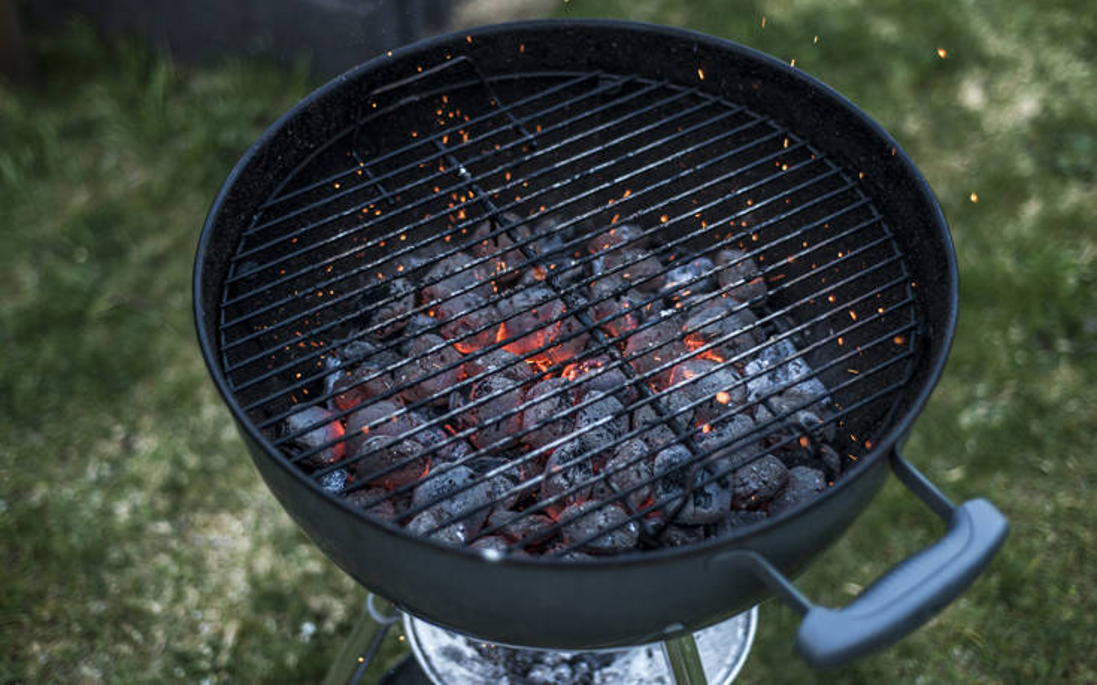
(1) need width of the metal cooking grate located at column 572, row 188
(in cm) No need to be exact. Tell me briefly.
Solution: 57 centimetres or so.
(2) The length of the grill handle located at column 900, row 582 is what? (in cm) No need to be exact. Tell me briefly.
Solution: 15 centimetres, roughly.
